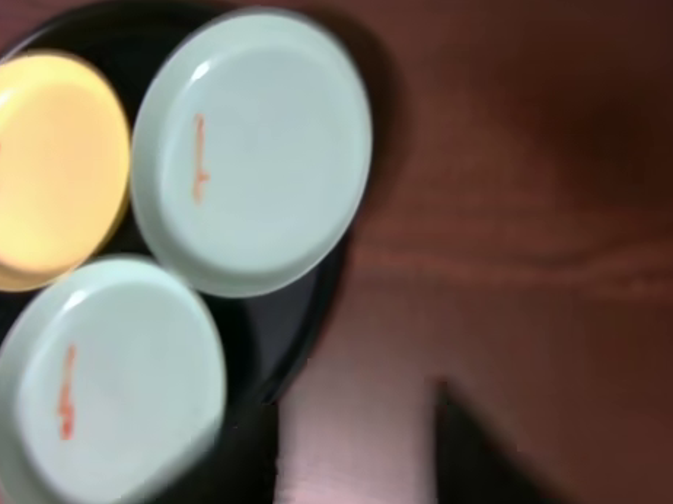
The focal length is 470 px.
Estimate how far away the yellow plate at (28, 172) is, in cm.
37.1
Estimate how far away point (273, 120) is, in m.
0.329
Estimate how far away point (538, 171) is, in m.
0.302
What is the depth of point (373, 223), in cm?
32.3
